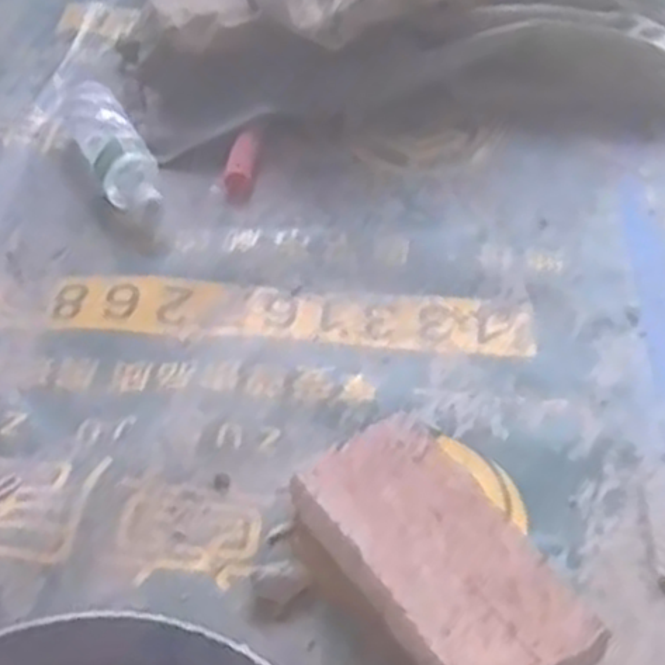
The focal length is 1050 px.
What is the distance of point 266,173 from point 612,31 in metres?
0.399

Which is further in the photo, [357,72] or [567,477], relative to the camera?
[357,72]

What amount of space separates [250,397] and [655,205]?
0.444 metres

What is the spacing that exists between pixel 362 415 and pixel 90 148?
0.424m

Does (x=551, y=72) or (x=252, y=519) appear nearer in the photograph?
(x=252, y=519)

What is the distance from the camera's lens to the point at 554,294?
93.8cm

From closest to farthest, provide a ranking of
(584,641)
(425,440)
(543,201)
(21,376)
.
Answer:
(584,641) < (425,440) < (21,376) < (543,201)

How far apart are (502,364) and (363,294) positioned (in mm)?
142

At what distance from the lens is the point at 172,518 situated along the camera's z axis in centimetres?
77.9

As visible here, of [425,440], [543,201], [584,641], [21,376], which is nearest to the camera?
[584,641]

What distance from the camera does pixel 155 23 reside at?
110.5 cm

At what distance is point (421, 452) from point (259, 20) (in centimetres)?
52.2

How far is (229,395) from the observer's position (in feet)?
2.802

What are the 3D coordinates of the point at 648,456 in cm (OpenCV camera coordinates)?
(24.1, 9.4, 81.4)

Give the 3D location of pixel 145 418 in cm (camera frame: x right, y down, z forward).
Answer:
(-14.9, 6.8, 83.4)

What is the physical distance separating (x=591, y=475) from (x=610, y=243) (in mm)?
268

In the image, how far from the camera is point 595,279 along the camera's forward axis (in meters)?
0.949

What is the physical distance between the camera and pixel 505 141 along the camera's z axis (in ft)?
3.569

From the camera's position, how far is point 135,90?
1133 millimetres

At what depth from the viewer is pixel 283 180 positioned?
3.383ft

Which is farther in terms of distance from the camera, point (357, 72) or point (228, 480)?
point (357, 72)

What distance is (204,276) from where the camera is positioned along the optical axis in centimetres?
95.8

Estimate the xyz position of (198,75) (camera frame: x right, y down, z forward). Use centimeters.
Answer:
(-13.9, -26.8, 107.9)
